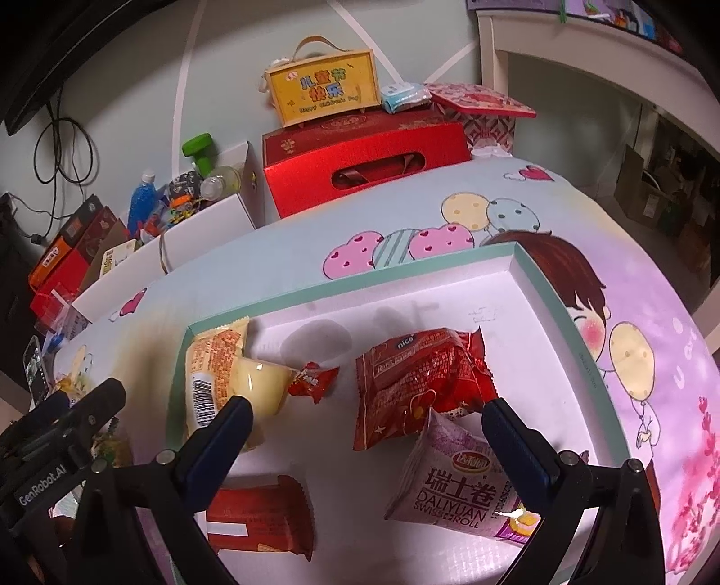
Operator: Is it the spot at pixel (538, 169) or the spot at pixel (358, 257) that's farther from the camera? Reply in plain English.
Robot: The spot at pixel (538, 169) is the more distant one.
Operator: Camera-to-spot at pixel (284, 433) range? Reply in plain English.
Robot: Depth: 0.171m.
Operator: distance camera the spot at pixel (404, 123)
Reply in plain English.
Robot: Somewhere near 0.371m.
Operator: How far into the scene is the spot at pixel (459, 533), counting from the camera? Reply in plain English.
Robot: Looks like 0.115m.
Operator: The spot at pixel (353, 342) nearer to the lens than the spot at pixel (253, 405)? Reply YES or NO.
Robot: NO
Operator: I need the actual distance from the spot at pixel (353, 342) to the spot at pixel (459, 533), not the on-screen one. Reply in plain English.
Robot: Roughly 0.149m in a straight line.
